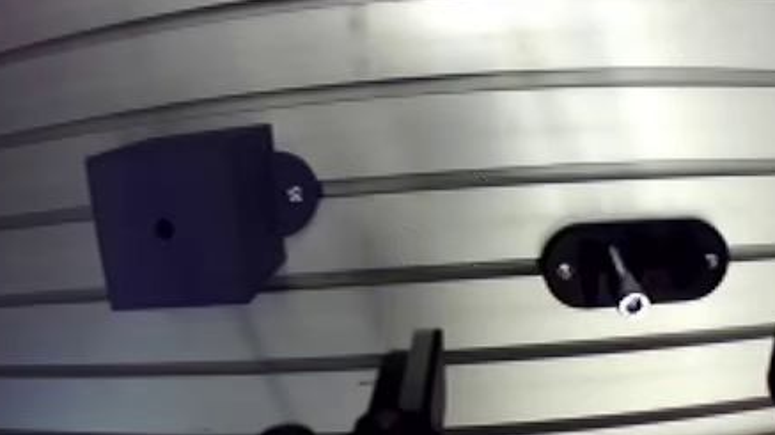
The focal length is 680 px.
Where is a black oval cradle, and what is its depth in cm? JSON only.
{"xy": [683, 260], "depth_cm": 34.3}
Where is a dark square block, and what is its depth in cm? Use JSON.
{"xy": [185, 217], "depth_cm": 27.9}
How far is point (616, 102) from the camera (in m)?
0.344
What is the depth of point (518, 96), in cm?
34.0
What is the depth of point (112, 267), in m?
0.283
